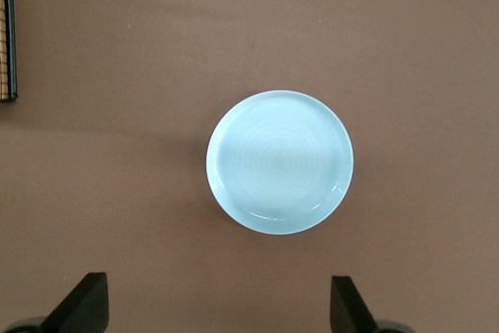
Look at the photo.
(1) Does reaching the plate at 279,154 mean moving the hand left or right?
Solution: right
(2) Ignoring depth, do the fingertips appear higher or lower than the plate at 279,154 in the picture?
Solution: lower
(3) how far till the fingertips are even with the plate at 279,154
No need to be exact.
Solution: about 13 in
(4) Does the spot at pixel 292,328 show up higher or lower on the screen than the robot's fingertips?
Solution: lower
